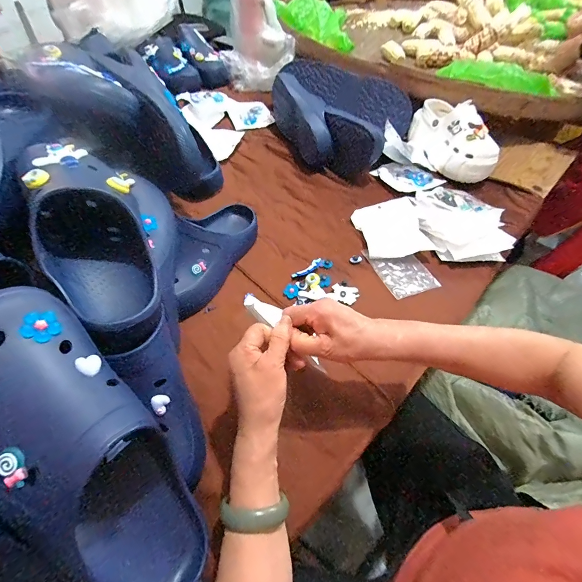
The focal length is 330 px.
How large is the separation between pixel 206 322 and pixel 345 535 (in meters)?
0.384

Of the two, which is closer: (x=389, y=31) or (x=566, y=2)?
(x=389, y=31)

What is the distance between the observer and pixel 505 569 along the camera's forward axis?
0.261m

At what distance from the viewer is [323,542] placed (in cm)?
48.4

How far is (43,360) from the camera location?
0.254 m

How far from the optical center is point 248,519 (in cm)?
29.5

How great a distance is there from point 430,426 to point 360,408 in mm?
203

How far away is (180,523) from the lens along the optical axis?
293 millimetres

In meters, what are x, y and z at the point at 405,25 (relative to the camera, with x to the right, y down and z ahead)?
(0.435, -1.009, 1.243)

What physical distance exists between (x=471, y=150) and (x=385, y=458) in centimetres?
63.9

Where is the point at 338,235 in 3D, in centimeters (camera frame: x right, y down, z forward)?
(9.1, -10.6, 62.7)

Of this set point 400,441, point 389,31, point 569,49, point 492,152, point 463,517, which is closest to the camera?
point 463,517

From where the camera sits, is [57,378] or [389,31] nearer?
[57,378]

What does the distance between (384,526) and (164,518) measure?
36.9 cm

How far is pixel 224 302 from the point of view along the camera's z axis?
517 millimetres

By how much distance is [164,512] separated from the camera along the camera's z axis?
291mm

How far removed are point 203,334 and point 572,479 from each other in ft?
2.664

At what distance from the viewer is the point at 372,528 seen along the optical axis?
1.641ft

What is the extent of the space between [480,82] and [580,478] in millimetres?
909

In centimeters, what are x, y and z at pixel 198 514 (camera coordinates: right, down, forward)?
(-8.6, 20.6, 30.2)

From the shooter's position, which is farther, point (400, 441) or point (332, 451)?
point (400, 441)

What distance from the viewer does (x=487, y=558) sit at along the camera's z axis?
0.289m

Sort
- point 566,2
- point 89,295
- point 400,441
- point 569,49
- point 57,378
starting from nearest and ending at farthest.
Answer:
point 57,378
point 89,295
point 400,441
point 569,49
point 566,2
